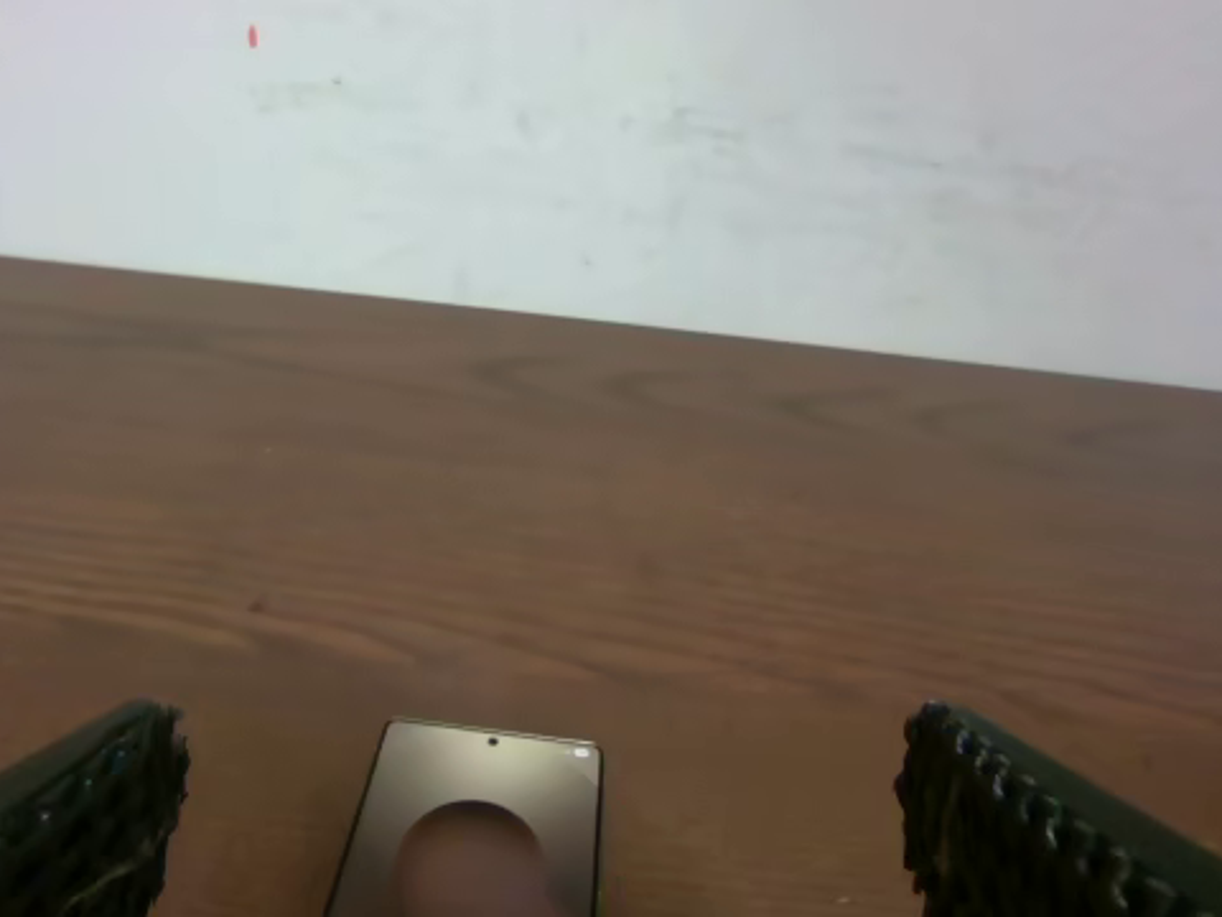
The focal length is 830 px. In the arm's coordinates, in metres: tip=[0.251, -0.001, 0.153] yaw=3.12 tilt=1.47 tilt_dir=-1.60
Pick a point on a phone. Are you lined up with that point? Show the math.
Phone: pixel (474, 841)
Going straight down, the gripper lands: below the image
Offset right in the image ≈ -0.005 m
Offset up in the image ≈ 0.092 m
Image right, in the arm's axes = (cos(yaw), sin(yaw)) = (cos(3.12), sin(3.12)) = (-1.000, 0.022)
Image up, in the arm's axes = (-sin(yaw), cos(yaw)) = (-0.022, -1.000)
Move = offset right × image right + offset up × image up = -0.005 × (-1.000, 0.022) + 0.092 × (-0.022, -1.000) = (0.003, -0.092) m
Goal = tip + move = (0.251, -0.001) + (0.003, -0.092) = (0.254, -0.093) m
Distance to move = √(0.003² + (-0.092)²) = 0.092 m
Lined up (within 0.02 m)? 0.092 ≥ 0.02, so no
